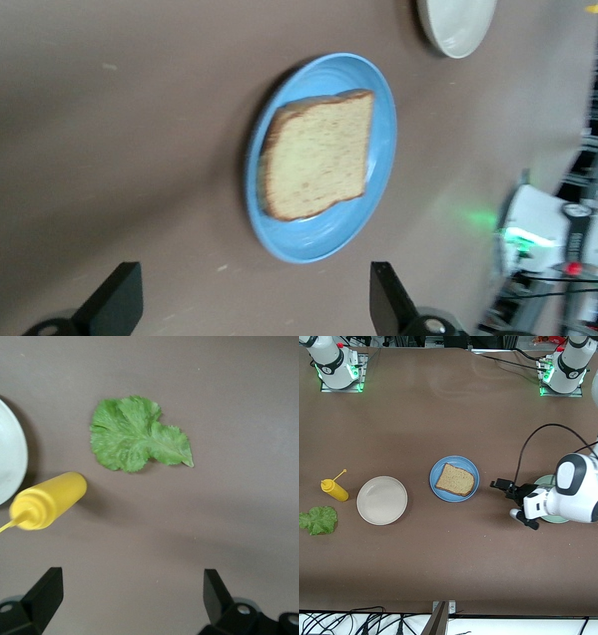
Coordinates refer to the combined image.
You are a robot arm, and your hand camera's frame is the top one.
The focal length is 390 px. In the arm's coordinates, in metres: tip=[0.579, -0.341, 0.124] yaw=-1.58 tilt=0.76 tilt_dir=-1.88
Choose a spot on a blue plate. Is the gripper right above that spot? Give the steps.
Blue plate: pixel (310, 237)
Spot straight below the gripper: (131, 175)
Offset right in the picture ~ 0.161 m
Offset up in the picture ~ -0.115 m
Picture right, in the arm's axes = (cos(yaw), sin(yaw)) = (cos(-1.58), sin(-1.58)) = (-0.009, -1.000)
Picture up, in the arm's axes = (-sin(yaw), cos(yaw)) = (1.000, -0.009)
Move = offset right * picture right + offset up * picture up = 0.161 * (-0.009, -1.000) + (-0.115) * (1.000, -0.009) = (-0.116, -0.160) m
Target = tip + move = (0.579, -0.341) + (-0.116, -0.160) = (0.463, -0.501) m
Distance to move = sqrt((-0.116)**2 + (-0.160)**2) = 0.198 m
Lined up (within 0.02 m)? 0.198 >= 0.02, so no
